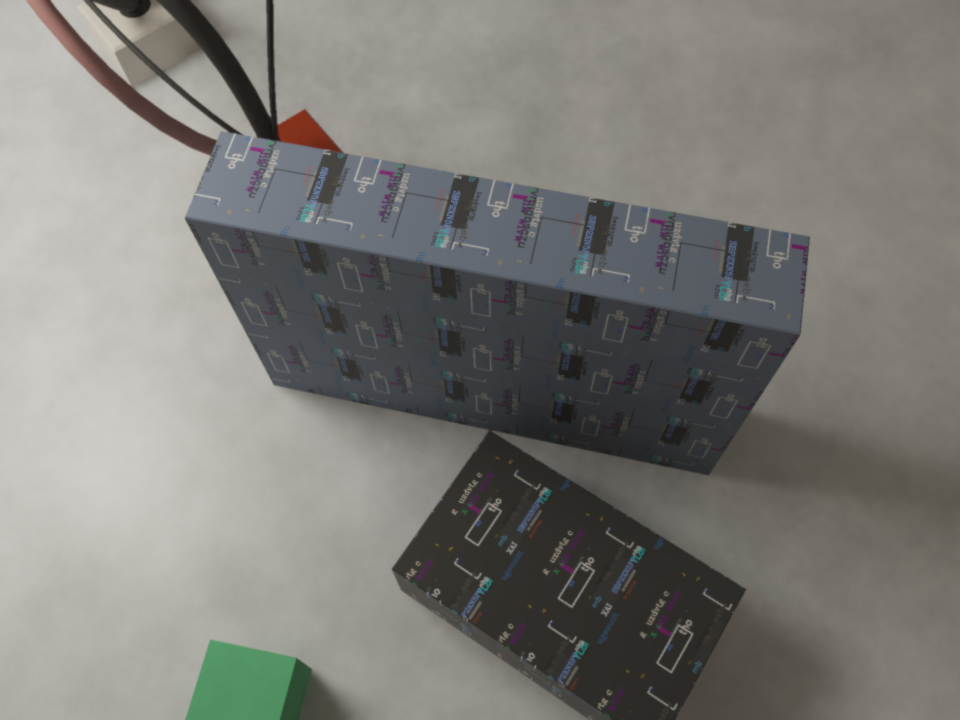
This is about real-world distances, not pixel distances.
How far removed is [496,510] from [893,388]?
29.4cm

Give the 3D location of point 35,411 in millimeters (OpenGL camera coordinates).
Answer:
(-301, -35, -644)

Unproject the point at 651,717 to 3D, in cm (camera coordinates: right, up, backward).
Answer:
(9.0, -18.7, -49.8)

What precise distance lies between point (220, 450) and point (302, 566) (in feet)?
0.32

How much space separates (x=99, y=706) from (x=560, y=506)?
29.8cm

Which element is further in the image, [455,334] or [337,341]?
[337,341]

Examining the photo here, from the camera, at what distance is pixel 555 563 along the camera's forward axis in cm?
53.3

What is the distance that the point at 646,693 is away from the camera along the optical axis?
503mm

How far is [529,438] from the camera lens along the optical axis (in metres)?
0.63

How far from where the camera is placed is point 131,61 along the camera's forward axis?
739 millimetres

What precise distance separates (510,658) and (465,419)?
15.7cm

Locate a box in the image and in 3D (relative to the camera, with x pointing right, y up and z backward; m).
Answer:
(567, 587), at (0.049, -0.126, -0.527)

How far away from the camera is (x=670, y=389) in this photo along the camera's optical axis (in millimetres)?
513

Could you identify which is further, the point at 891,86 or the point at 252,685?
the point at 891,86

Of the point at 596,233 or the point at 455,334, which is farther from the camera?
the point at 455,334

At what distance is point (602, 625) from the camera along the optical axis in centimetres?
51.8

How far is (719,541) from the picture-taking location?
599 mm

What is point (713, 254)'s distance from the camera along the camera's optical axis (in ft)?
1.47
